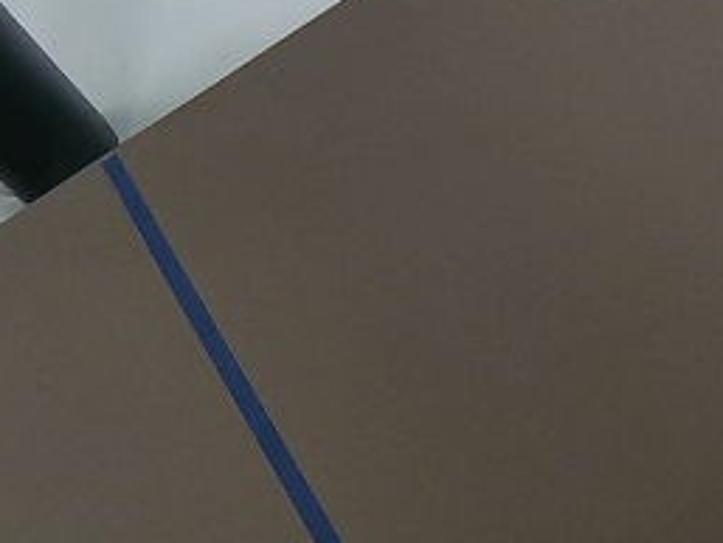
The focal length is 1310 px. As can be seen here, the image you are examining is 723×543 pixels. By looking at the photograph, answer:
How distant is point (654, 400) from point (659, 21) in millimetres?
195

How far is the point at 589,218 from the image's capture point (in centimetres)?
59.6

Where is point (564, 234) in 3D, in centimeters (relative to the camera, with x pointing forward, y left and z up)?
(59.6, -9.3, 1.7)

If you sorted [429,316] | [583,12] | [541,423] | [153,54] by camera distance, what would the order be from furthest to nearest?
1. [153,54]
2. [583,12]
3. [429,316]
4. [541,423]

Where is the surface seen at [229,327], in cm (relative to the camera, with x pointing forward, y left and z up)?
(62.7, 6.2, -2.7)

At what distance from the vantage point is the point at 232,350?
62.1cm

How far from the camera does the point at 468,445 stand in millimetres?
567

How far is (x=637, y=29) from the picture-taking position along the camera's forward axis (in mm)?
630

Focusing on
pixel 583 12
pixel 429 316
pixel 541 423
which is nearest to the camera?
pixel 541 423

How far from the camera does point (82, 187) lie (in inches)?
27.00

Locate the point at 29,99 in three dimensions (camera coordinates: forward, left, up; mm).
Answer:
(723, 177, 92)

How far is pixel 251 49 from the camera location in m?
0.82

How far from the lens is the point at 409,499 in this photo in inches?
22.24

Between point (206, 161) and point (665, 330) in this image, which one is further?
point (206, 161)

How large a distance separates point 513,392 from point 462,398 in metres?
0.02

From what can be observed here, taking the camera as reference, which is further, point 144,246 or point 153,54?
point 153,54

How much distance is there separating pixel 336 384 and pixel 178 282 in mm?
102

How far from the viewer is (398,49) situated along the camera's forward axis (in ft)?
2.18

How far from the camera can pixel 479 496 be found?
0.56 meters

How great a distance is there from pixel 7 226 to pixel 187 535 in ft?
0.66

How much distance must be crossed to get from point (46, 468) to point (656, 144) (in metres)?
0.32

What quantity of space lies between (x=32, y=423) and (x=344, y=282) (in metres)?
0.16
